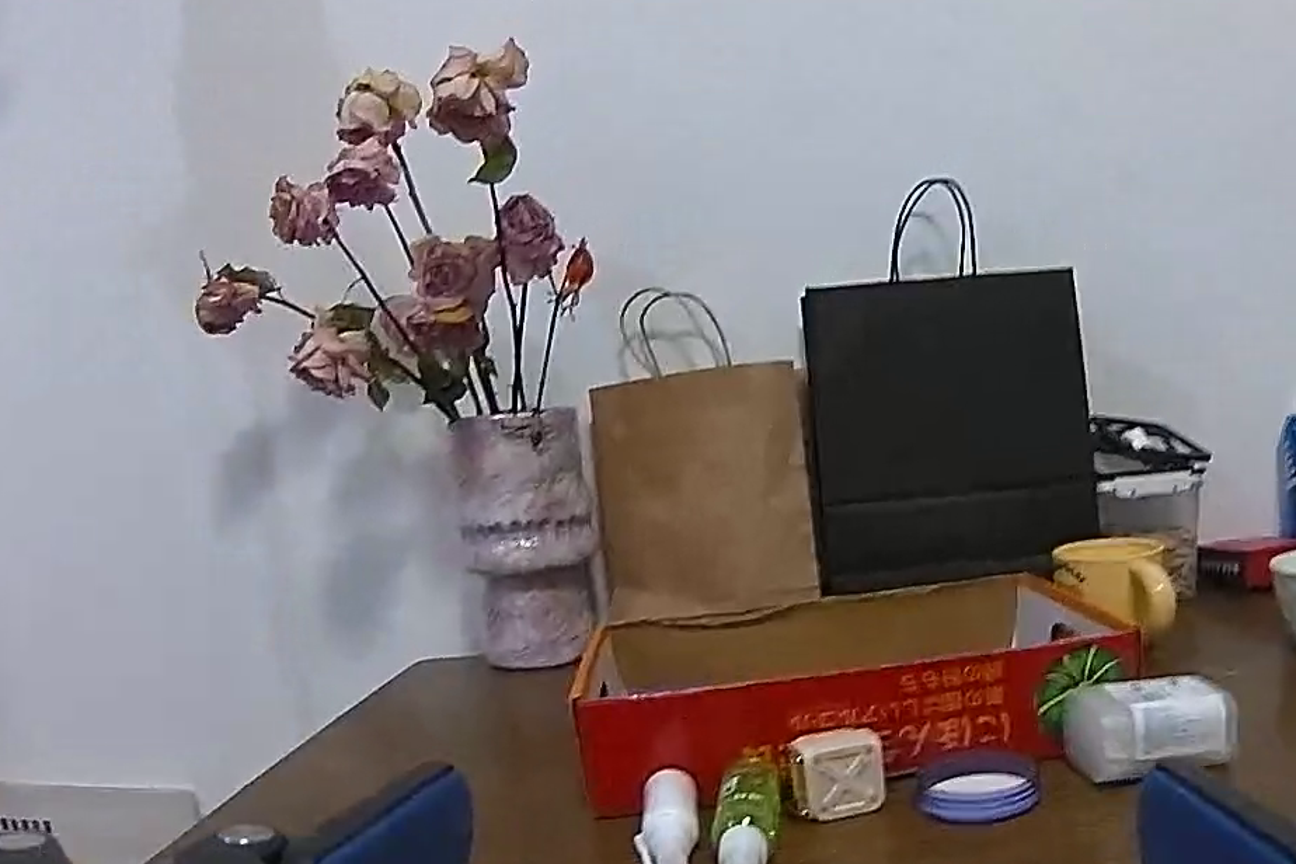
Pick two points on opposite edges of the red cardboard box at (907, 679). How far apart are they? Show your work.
Actual size ≈ 31.9 cm
Endpoints: (576, 725), (1140, 647)
Size in pixels = √((1140 − 576)² + (725 − 647)²) = 569 px
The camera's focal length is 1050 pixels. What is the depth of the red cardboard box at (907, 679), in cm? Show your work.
Depth = focal length × actual size ÷ size in pixels = 1050 × 31.9 ÷ 569 = 58.9 cm
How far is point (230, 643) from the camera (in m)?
1.046
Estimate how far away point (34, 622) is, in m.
1.038
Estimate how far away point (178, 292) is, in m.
1.008
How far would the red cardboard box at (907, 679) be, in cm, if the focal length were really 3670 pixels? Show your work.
Depth = focal length × actual size ÷ size in pixels = 3670 × 31.9 ÷ 569 = 205.8 cm
